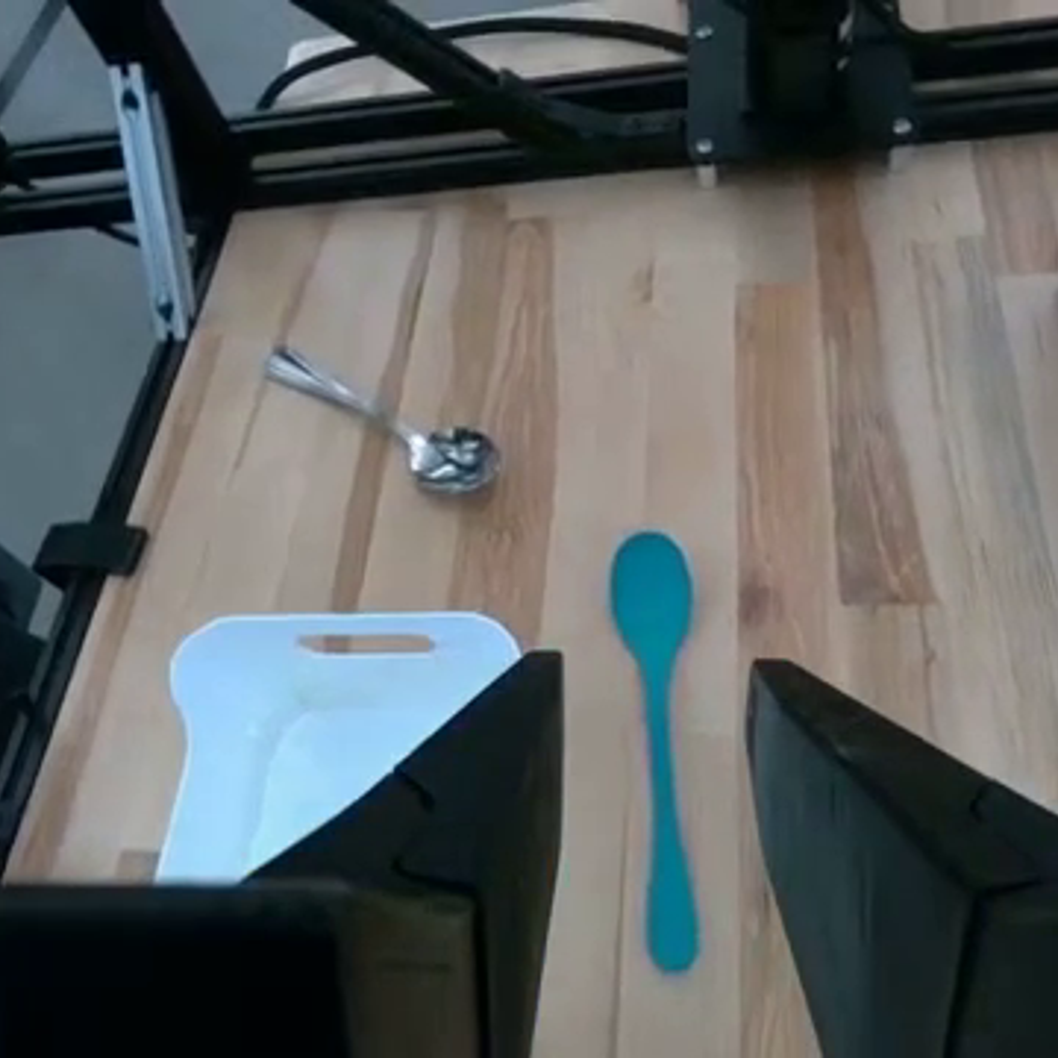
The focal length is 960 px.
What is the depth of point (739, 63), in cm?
56.4
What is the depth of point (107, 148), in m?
0.651
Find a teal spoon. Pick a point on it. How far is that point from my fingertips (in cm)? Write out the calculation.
Where the fingertips would meet: at (662, 693), depth ≈ 10.9 cm
Teal spoon: at (650, 586), depth ≈ 42.1 cm
Ahead = object depth - fingertip depth = 42.1 - 10.9 = 31.2 cm
Right of the fingertips ≈ 2.5 cm
Down from the fingertips ≈ 0.6 cm
Total distance = √(ahead² + right² + down²) = √(31.2² + 2.5² + 0.6²) = 31.3 cm
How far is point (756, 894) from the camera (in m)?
0.359
